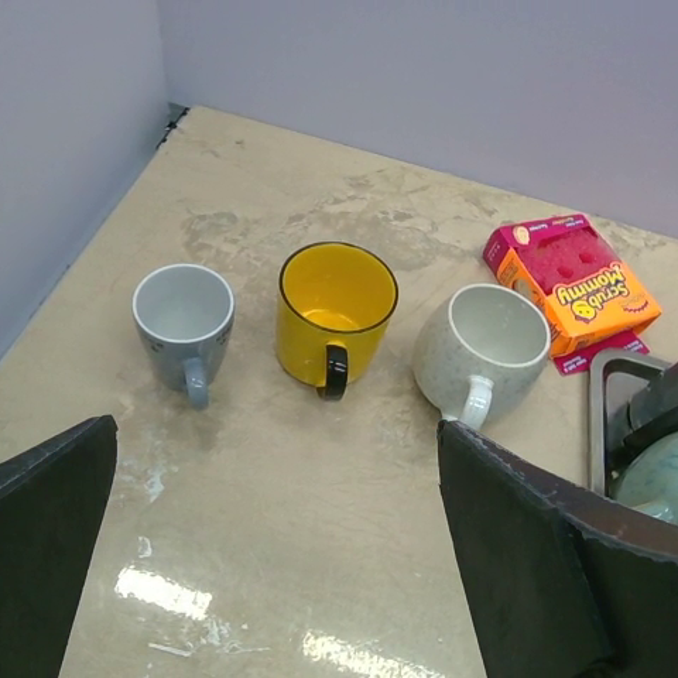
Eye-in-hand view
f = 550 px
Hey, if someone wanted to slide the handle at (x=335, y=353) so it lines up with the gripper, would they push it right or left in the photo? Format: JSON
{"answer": "left"}
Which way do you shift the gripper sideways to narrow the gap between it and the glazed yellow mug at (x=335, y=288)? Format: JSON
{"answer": "right"}
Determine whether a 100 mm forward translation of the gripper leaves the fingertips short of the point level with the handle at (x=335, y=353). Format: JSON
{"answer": true}
